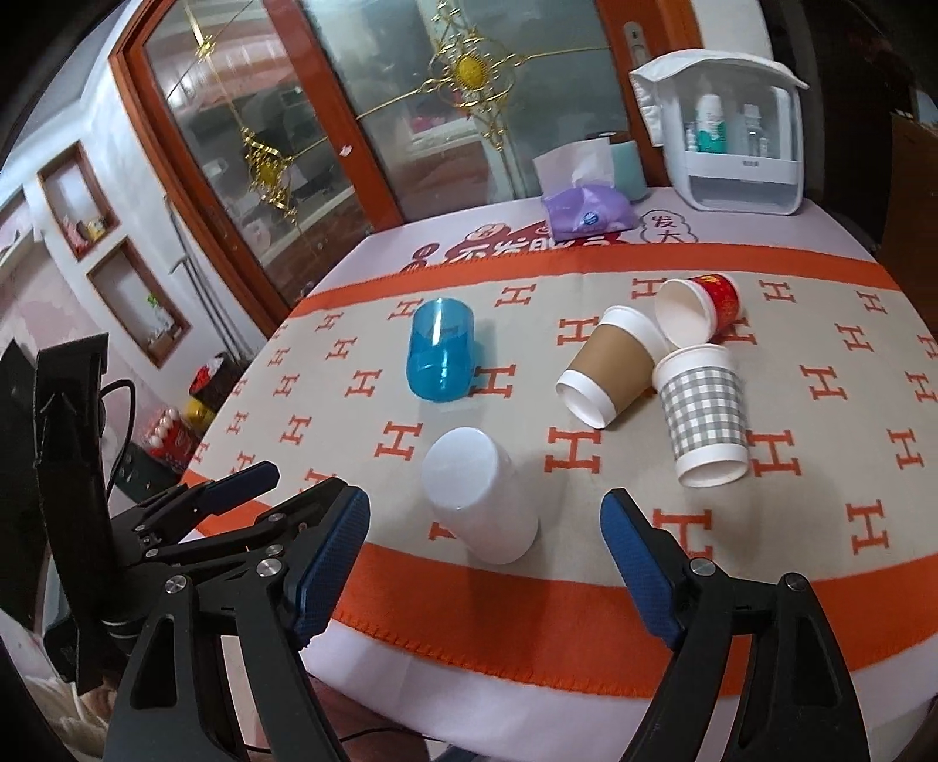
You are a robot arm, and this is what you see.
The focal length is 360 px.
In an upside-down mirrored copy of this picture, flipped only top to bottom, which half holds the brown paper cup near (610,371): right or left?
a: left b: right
b
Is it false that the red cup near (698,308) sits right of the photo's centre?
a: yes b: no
b
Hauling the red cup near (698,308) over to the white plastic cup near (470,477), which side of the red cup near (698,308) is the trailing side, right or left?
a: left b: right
b
